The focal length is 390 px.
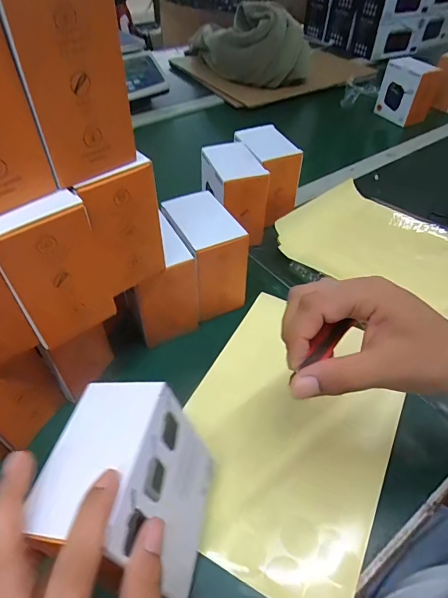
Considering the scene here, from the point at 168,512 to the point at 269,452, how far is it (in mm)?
144

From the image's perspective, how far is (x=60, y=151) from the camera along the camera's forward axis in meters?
0.24

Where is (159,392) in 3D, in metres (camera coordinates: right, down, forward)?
(-0.042, 0.061, 0.257)

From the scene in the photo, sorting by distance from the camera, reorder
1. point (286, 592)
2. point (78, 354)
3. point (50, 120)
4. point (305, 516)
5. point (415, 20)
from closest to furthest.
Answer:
1. point (50, 120)
2. point (286, 592)
3. point (305, 516)
4. point (78, 354)
5. point (415, 20)

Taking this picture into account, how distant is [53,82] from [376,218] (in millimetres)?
495

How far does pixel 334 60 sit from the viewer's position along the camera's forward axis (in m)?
1.17

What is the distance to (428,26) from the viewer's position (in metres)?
1.28

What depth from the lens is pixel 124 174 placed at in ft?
0.91

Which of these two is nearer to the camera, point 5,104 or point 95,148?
point 5,104

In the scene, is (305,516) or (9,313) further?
(305,516)

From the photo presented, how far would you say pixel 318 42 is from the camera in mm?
1341

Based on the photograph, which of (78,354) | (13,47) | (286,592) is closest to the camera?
(13,47)

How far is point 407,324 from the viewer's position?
0.24 metres

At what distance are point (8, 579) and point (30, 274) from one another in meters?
0.17

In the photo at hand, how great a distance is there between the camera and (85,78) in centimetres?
22.7

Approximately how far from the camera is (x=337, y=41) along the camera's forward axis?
1270mm

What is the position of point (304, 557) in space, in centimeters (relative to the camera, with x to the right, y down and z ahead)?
(6.4, 20.5, 31.4)

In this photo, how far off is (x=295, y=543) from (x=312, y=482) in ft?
0.17

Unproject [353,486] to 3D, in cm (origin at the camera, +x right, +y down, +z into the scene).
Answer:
(11.4, 16.5, 34.8)

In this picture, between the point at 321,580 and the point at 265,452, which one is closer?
the point at 321,580

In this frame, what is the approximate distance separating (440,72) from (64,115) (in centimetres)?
93.1

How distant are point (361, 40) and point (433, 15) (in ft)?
1.09

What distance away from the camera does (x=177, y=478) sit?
26.3cm
